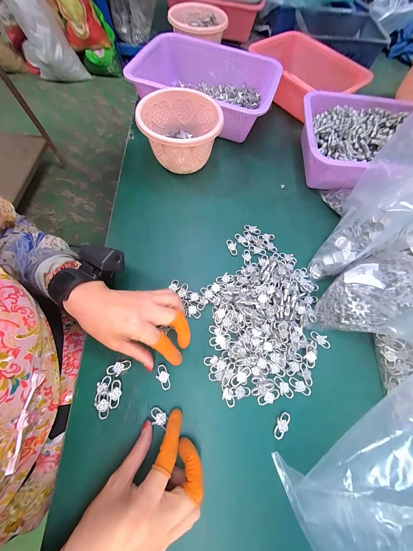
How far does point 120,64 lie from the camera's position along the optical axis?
1.478 metres

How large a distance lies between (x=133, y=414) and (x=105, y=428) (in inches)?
1.38

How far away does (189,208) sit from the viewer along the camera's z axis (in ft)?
1.225

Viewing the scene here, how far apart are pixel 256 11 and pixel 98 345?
95.8 centimetres

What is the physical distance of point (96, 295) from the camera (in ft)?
0.745

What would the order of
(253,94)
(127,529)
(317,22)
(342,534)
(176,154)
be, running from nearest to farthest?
(127,529), (342,534), (176,154), (253,94), (317,22)

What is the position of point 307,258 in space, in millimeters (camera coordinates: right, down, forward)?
(183, -30, 337)

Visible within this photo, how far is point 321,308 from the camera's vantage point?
0.280 meters

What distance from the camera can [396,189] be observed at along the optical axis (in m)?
0.281

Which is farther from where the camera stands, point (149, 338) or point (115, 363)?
point (115, 363)

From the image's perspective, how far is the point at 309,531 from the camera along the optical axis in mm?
202

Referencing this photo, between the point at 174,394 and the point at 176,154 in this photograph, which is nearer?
the point at 174,394

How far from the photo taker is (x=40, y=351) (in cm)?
21.0

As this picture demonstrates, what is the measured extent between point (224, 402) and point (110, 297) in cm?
20.2

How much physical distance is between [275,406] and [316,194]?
0.404 metres

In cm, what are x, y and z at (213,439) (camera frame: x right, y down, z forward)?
(0.8, 20.8, 23.6)

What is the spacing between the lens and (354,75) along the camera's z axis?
472 mm

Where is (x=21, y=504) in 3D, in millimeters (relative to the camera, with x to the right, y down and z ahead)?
(-216, 268, 218)

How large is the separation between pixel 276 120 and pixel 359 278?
0.451 m

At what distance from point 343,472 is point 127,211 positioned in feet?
1.516

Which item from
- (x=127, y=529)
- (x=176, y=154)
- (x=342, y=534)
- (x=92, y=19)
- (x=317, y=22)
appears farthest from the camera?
(x=92, y=19)

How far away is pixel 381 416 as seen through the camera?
24.8 centimetres

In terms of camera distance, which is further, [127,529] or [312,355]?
[312,355]
